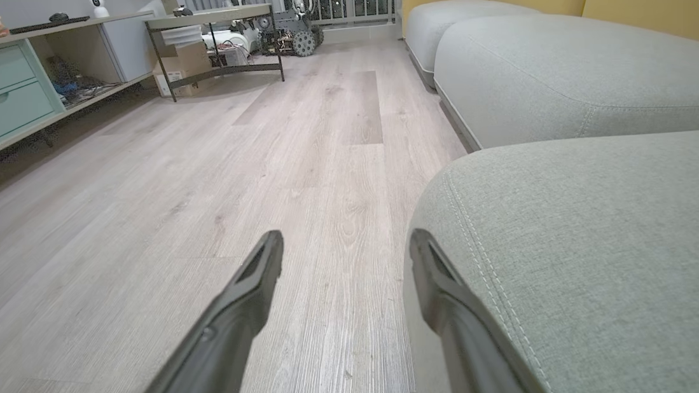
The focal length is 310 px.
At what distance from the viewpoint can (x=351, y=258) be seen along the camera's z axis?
75.6 cm

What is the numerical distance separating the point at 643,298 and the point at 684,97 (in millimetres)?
513

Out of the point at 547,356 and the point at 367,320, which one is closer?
the point at 547,356

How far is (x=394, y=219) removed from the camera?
2.836 feet

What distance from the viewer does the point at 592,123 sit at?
0.517 m

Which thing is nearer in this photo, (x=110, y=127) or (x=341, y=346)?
(x=341, y=346)

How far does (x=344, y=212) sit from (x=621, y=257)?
716 mm

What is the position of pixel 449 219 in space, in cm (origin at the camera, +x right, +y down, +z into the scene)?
(10.2, 2.3, 32.7)

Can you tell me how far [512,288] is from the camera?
23.2 centimetres

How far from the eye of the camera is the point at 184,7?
2.082 metres

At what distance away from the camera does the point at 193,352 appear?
73 millimetres

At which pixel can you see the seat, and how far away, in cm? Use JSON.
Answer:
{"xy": [605, 246], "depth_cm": 23.2}

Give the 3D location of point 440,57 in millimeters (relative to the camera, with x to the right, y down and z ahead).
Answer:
(412, -629, 1435)

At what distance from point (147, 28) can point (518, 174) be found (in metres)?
2.213

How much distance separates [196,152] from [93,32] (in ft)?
3.740

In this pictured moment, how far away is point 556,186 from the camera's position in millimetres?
302

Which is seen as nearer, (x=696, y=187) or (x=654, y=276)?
(x=654, y=276)

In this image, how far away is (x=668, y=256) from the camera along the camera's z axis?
0.213 meters
